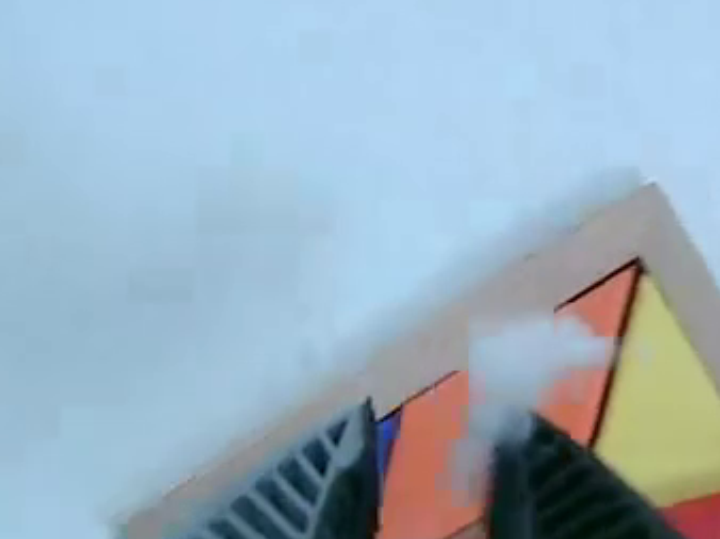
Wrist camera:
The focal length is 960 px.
range to the spot at pixel column 356, row 160: 19 centimetres.
the spot at pixel column 614, row 13 depth (from camera): 18 centimetres.
depth at the spot at pixel column 454, row 122: 18 centimetres.
the spot at pixel column 520, row 361 camera range: 18 centimetres.
dist the spot at pixel column 520, row 361 to the spot at pixel column 254, row 363: 5 centimetres.
the spot at pixel column 454, row 122 → the spot at pixel column 277, row 184 length: 4 centimetres.
distance camera to the spot at pixel column 254, row 363: 19 centimetres.
